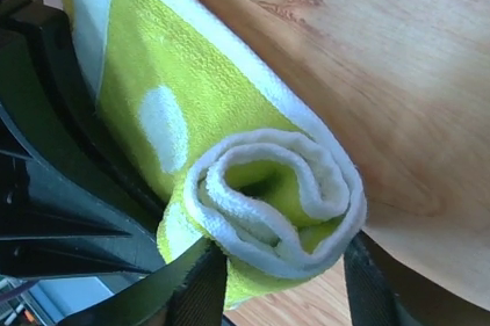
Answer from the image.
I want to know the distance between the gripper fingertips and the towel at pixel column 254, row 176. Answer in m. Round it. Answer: 0.03 meters
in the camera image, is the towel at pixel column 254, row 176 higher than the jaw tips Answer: yes
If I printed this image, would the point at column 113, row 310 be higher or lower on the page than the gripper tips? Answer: lower
